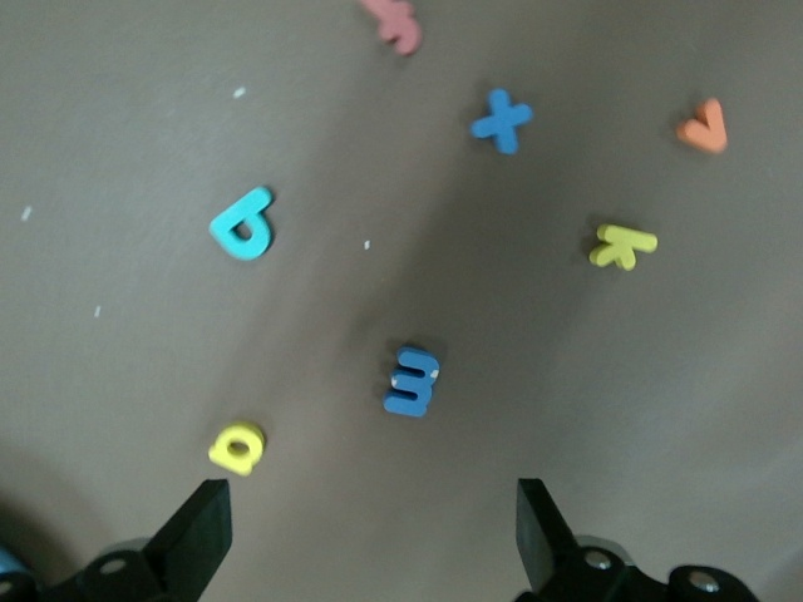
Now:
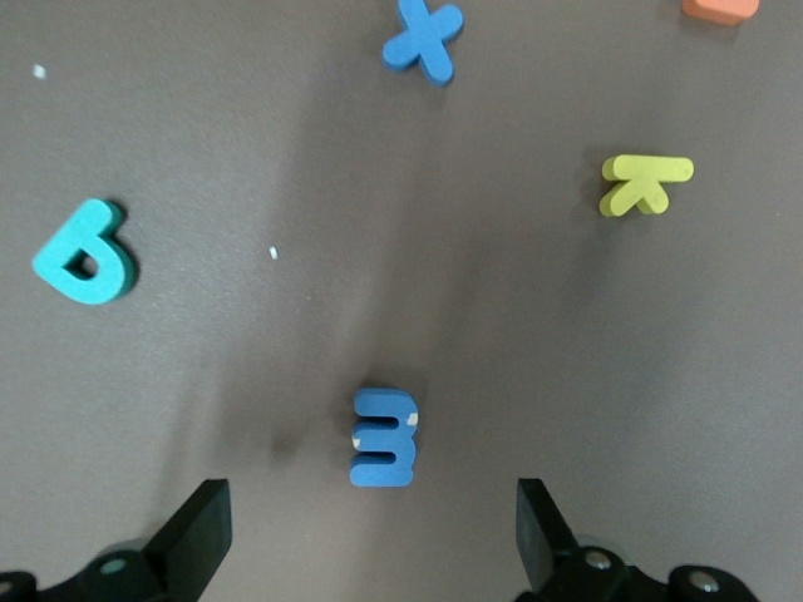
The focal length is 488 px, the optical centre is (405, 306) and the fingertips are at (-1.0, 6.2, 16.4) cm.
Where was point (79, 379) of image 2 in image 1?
[223, 307]
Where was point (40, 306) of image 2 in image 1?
[210, 255]
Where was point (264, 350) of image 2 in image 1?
[346, 308]
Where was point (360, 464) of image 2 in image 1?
[393, 397]
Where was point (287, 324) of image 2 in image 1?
[365, 294]
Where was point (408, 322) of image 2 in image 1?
[444, 308]
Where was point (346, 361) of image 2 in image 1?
[398, 327]
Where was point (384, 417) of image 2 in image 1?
[416, 369]
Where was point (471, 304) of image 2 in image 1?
[488, 304]
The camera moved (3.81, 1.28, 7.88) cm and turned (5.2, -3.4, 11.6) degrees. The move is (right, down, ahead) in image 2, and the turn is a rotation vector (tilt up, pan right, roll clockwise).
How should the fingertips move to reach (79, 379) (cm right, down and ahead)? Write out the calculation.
Same point in image 1: (223, 307)
Lens distortion: small
Corrected for the turn = (223, 307) rotated by (-5.2, 3.4, -11.6) degrees = (262, 384)
Parallax in x = 262 - 79 = 183 px
Pixels from centre = 262 - 405 = -143 px
Depth = (focal length * move right - pixels from centre * move ahead) / parallax = (488 * 3.81 - (-143) * 7.88) / 183 = (1859.28 - (-1126.84)) / 183 = 2986.12 / 183 = 16.3 cm
Right of the camera = (x - centre x) * depth / focal length = (79 - 405) * 16.3 / 488 = -10.9 cm
Down from the camera = (y - centre y) * depth / focal length = (379 - 306) * 16.3 / 488 = 2.4 cm
Offset = (right, down, depth) - fingertips = (-10.9, 2.4, 16.3) - (-1.0, 6.2, 16.4) = (-9.9, -3.8, -0.1) cm
Between the fingers? no
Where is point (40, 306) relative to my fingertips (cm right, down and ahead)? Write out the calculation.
Same point in image 1: (210, 255)
Lens distortion: small
Corrected for the turn = (210, 255) rotated by (-5.2, 3.4, -11.6) degrees = (241, 336)
Parallax in x = 241 - 40 = 201 px
Pixels from centre = 241 - 405 = -164 px
Depth = (focal length * move right - pixels from centre * move ahead) / parallax = (488 * 3.81 - (-164) * 7.88) / 201 = (1859.28 - (-1292.32)) / 201 = 3151.6 / 201 = 15.7 cm
Right of the camera: about -11.9 cm
Down from the camera: about 0.0 cm
Offset = (right, down, depth) - fingertips = (-11.9, 0.0, 15.7) - (-1.0, 6.2, 16.4) = (-10.9, -6.2, -0.7) cm
Between the fingers? no
